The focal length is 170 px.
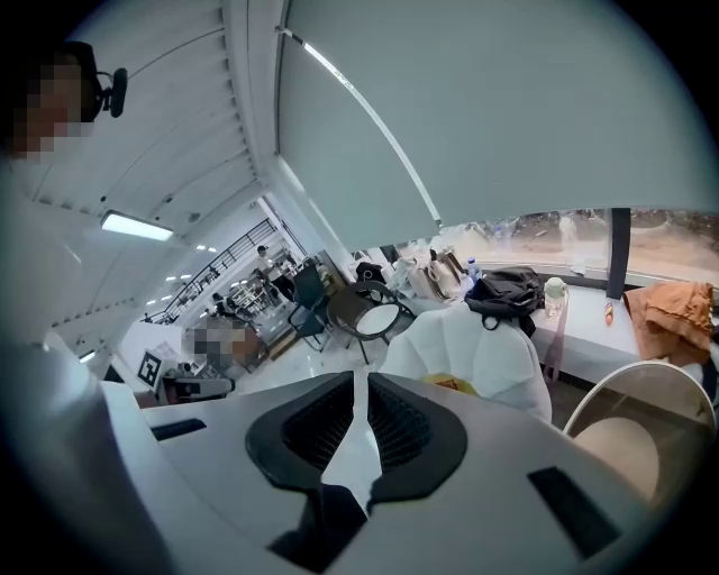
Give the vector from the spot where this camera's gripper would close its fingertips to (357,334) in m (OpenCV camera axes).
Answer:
(-0.046, 0.272, 0.997)

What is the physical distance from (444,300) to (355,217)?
3.511 ft

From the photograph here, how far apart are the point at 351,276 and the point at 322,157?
1.469m

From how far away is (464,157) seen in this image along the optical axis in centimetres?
51.6

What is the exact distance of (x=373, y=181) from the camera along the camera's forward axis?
3.331 feet

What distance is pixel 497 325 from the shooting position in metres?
0.495

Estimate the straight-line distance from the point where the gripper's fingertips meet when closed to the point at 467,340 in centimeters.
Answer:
69.0

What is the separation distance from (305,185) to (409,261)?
1.671m

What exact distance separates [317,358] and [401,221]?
174.5 cm

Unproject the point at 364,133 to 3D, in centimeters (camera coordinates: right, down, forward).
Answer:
(-0.8, -86.1, 77.0)

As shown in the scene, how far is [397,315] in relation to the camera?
111.5 centimetres

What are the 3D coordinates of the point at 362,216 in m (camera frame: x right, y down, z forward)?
(-0.031, -0.604, 1.422)

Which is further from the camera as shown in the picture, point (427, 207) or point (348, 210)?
point (348, 210)

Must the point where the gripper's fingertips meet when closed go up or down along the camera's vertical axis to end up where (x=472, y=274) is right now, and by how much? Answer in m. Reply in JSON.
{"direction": "up", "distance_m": 0.108}

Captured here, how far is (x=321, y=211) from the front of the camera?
6.671 feet

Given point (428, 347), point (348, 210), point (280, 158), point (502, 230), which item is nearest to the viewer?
point (428, 347)

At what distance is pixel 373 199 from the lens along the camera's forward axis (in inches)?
45.06

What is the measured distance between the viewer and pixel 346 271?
233.3 centimetres

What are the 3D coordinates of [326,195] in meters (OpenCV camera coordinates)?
(-0.416, -0.944, 1.649)

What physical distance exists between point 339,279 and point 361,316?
4.252 feet

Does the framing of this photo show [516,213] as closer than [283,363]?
Yes

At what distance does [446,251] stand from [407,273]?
27.7 cm

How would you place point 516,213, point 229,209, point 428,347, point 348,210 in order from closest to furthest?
point 516,213 < point 428,347 < point 348,210 < point 229,209

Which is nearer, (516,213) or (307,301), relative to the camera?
(516,213)

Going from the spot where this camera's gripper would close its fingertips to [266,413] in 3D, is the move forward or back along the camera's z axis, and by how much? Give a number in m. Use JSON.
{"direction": "back", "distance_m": 0.051}

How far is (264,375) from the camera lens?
2.216m

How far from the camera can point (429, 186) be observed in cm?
74.8
